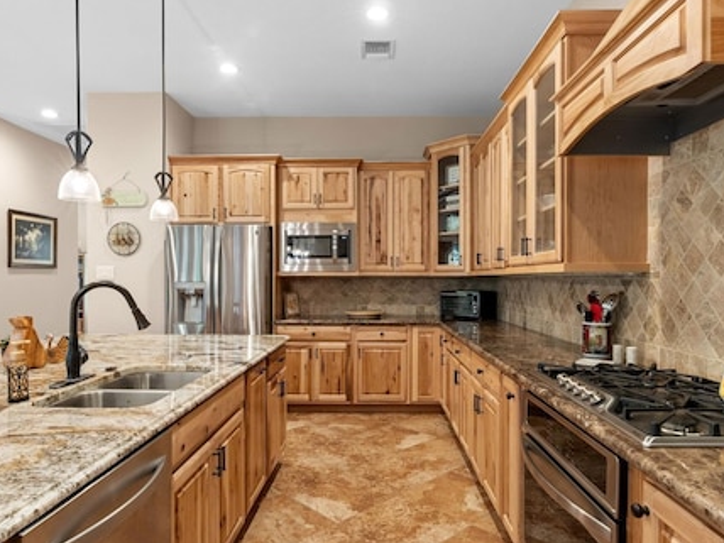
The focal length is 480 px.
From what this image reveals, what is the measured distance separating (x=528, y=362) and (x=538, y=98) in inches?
53.6

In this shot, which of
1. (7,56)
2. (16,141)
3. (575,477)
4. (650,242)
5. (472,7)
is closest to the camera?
(575,477)

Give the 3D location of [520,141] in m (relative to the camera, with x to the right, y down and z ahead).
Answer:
(0.93, -0.76, 2.84)

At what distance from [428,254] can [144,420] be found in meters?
3.64

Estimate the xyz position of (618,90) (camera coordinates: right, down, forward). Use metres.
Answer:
(0.79, -0.56, 1.49)

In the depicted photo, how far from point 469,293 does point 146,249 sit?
10.1 feet

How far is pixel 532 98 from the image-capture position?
255cm

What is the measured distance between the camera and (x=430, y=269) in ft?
15.3

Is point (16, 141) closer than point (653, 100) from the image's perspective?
No

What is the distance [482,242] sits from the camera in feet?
12.7

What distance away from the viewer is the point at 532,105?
2550 millimetres

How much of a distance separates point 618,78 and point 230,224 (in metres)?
3.65

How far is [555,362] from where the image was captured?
2.17m

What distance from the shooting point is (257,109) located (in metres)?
4.94

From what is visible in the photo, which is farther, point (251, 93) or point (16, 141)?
point (16, 141)

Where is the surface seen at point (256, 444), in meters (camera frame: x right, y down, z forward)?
(-0.54, 0.89, 2.43)

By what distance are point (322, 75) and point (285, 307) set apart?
225 cm

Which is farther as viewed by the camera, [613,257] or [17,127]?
[17,127]

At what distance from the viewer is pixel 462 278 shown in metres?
4.91

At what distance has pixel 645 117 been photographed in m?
1.87

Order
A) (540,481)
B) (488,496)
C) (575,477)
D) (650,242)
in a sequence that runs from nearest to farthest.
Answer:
(575,477) < (540,481) < (650,242) < (488,496)

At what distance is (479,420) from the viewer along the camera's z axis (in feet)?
8.73

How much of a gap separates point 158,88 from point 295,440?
134 inches
